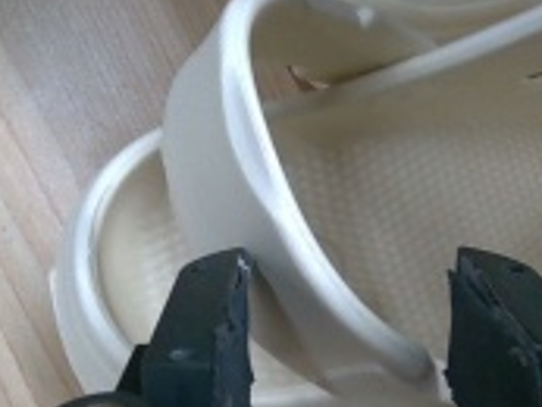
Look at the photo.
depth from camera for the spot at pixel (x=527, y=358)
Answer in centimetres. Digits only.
7.5

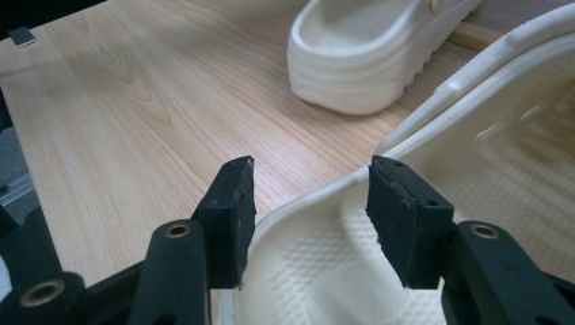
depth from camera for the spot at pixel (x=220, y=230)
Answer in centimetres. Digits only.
7.1

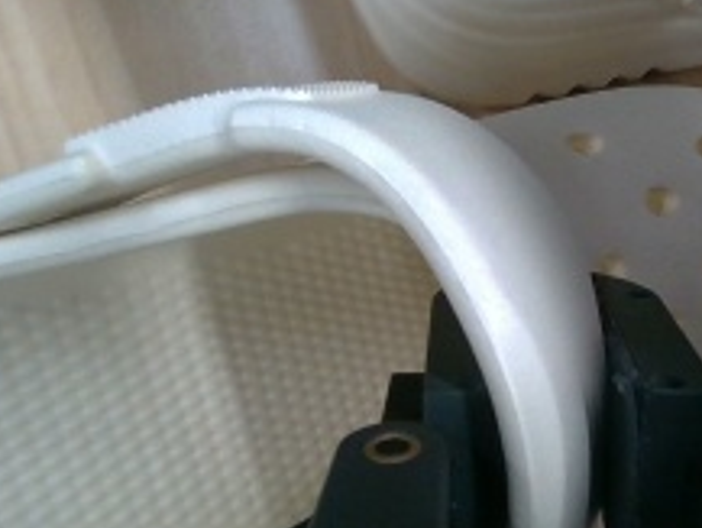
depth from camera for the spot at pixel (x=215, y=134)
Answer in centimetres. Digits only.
9.3

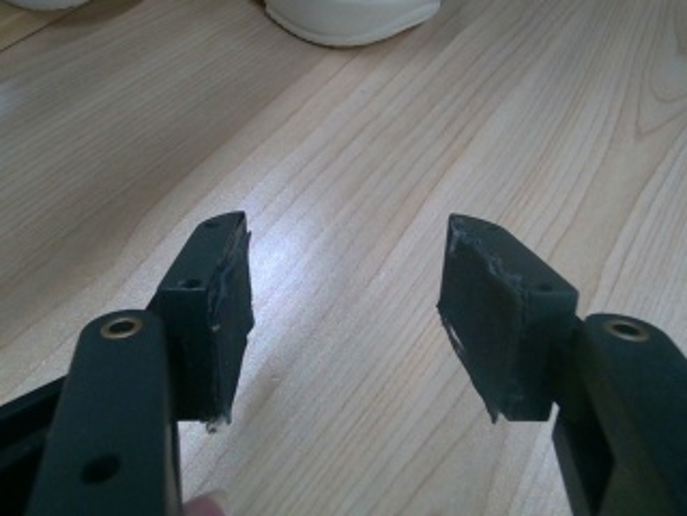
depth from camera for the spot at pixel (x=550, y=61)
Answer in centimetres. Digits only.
22.4

